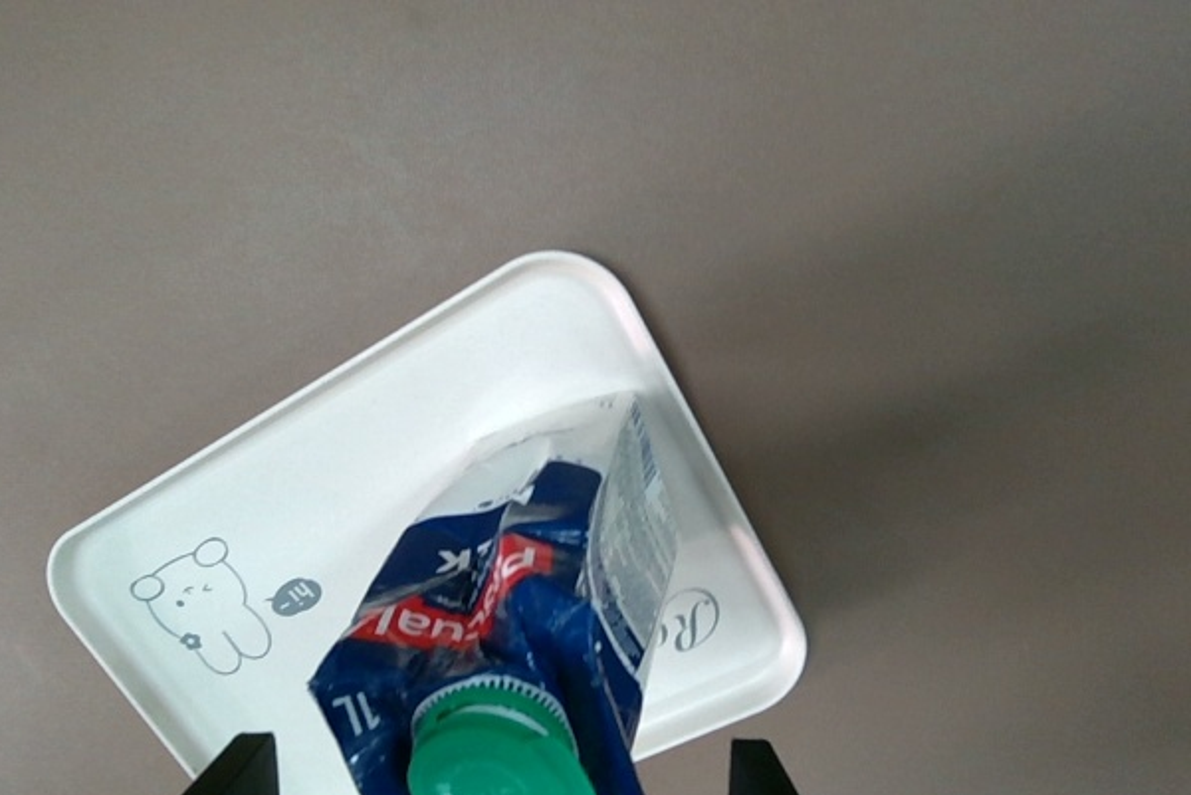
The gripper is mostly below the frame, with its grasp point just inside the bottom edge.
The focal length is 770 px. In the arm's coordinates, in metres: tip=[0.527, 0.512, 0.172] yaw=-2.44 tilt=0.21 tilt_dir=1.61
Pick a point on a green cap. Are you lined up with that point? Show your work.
Green cap: at (494, 780)
Going straight down, the gripper lands at: (511, 758)
Gap right in the image ≈ 0.003 m
Gap up in the image ≈ 0.016 m, after correcting for the viewing angle (in raw pixels, the point is below the landing spot)
Image right, in the arm's axes = (cos(yaw), sin(yaw)) = (cos(-2.44), sin(-2.44)) = (-0.764, -0.645)
Image up, in the arm's axes = (-sin(yaw), cos(yaw)) = (0.645, -0.764)
Move = gap right × image right + gap up × image up = 0.003 × (-0.764, -0.645) + 0.016 × (0.645, -0.764) = (0.008, -0.014) m
Goal = tip + move = (0.527, 0.512) + (0.008, -0.014) = (0.535, 0.498) m
Distance to move = √(0.008² + (-0.014)²) = 0.016 m
Lined up (within 0.02 m)? 0.016 < 0.02, so yes
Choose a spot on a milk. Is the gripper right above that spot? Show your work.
Milk: at (518, 675)
Going straight down, the gripper lands at: (511, 758)
Gap right in the image ≈ 0.006 m
Gap up in the image ≈ 0.030 m
Image right, in the arm's axes = (cos(yaw), sin(yaw)) = (cos(-2.44), sin(-2.44)) = (-0.764, -0.645)
Image up, in the arm's axes = (-sin(yaw), cos(yaw)) = (0.645, -0.764)
Move = gap right × image right + gap up × image up = 0.006 × (-0.764, -0.645) + 0.030 × (0.645, -0.764) = (0.015, -0.027) m
Goal = tip + move = (0.527, 0.512) + (0.015, -0.027) = (0.542, 0.485) m
Distance to move = √(0.015² + (-0.027)²) = 0.031 m
Lined up (within 0.02 m)? 0.031 ≥ 0.02, so no
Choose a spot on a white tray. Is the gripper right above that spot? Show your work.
White tray: at (401, 496)
Going straight down, the gripper lands at: (511, 758)
Gap right in the image ≈ -0.080 m
Gap up in the image ≈ 0.003 m
Image right, in the arm's axes = (cos(yaw), sin(yaw)) = (cos(-2.44), sin(-2.44)) = (-0.764, -0.645)
Image up, in the arm's axes = (-sin(yaw), cos(yaw)) = (0.645, -0.764)
Move = gap right × image right + gap up × image up = -0.080 × (-0.764, -0.645) + 0.003 × (0.645, -0.764) = (0.063, 0.049) m
Goal = tip + move = (0.527, 0.512) + (0.063, 0.049) = (0.590, 0.561) m
Distance to move = √(0.063² + 0.049²) = 0.080 m
Lined up (within 0.02 m)? 0.080 ≥ 0.02, so no
